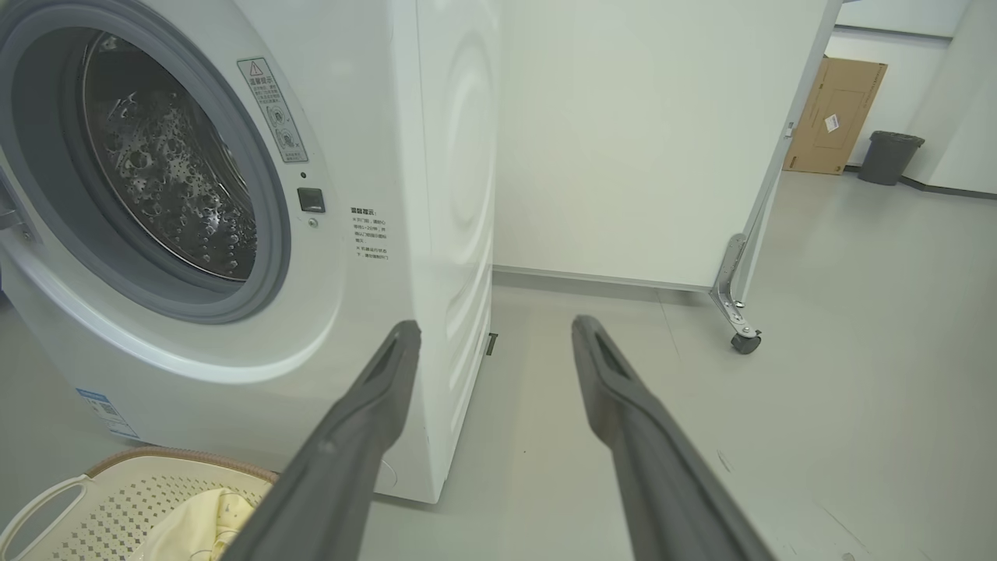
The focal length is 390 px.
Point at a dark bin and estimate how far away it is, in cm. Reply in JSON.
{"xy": [889, 156], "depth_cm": 229.0}
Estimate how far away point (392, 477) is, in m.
0.495
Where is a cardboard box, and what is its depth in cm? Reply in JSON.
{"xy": [834, 118], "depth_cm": 228.0}
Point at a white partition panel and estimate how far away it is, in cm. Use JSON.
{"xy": [639, 141], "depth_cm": 83.3}
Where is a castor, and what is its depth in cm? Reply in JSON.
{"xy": [745, 343], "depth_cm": 85.6}
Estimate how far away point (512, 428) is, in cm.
67.1
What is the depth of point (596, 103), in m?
0.804
